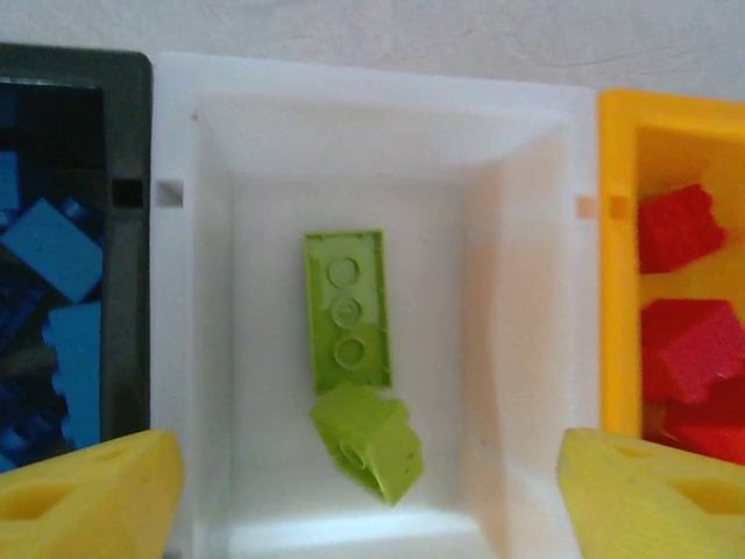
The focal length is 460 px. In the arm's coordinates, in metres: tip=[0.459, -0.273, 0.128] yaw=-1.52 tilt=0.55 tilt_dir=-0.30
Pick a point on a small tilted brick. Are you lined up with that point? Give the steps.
Small tilted brick: at (370, 457)
Spot straight below the gripper: (321, 382)
Gap right in the picture ~ 0.012 m
Gap up in the picture ~ -0.018 m
Picture right, in the arm's axes = (cos(yaw), sin(yaw)) = (cos(-1.52), sin(-1.52)) = (0.051, -0.999)
Picture up, in the arm's axes = (-sin(yaw), cos(yaw)) = (0.999, 0.051)
Move = gap right * picture right + gap up * picture up = 0.012 * (0.051, -0.999) + (-0.018) * (0.999, 0.051) = (-0.017, -0.013) m
Goal = tip + move = (0.459, -0.273) + (-0.017, -0.013) = (0.442, -0.286) m
Distance to move = sqrt((-0.017)**2 + (-0.013)**2) = 0.021 m
Lined up (within 0.02 m)? 0.021 >= 0.02, so no
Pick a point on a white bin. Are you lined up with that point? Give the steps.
White bin: at (513, 290)
Spot straight below the gripper: (321, 382)
Gap right in the picture ~ 0.063 m
Gap up in the picture ~ 0.036 m
Picture right, in the arm's axes = (cos(yaw), sin(yaw)) = (cos(-1.52), sin(-1.52)) = (0.051, -0.999)
Picture up, in the arm's axes = (-sin(yaw), cos(yaw)) = (0.999, 0.051)
Move = gap right * picture right + gap up * picture up = 0.063 * (0.051, -0.999) + 0.036 * (0.999, 0.051) = (0.039, -0.061) m
Goal = tip + move = (0.459, -0.273) + (0.039, -0.061) = (0.498, -0.334) m
Distance to move = sqrt(0.039**2 + (-0.061)**2) = 0.072 m
Lined up (within 0.02 m)? 0.072 >= 0.02, so no
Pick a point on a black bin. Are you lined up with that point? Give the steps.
Black bin: at (122, 69)
Spot straight below the gripper: (321, 382)
Gap right in the picture ~ -0.055 m
Gap up in the picture ~ 0.087 m
Picture right, in the arm's axes = (cos(yaw), sin(yaw)) = (cos(-1.52), sin(-1.52)) = (0.051, -0.999)
Picture up, in the arm's axes = (-sin(yaw), cos(yaw)) = (0.999, 0.051)
Move = gap right * picture right + gap up * picture up = -0.055 * (0.051, -0.999) + 0.087 * (0.999, 0.051) = (0.084, 0.059) m
Goal = tip + move = (0.459, -0.273) + (0.084, 0.059) = (0.543, -0.214) m
Distance to move = sqrt(0.084**2 + 0.059**2) = 0.103 m
Lined up (within 0.02 m)? 0.103 >= 0.02, so no
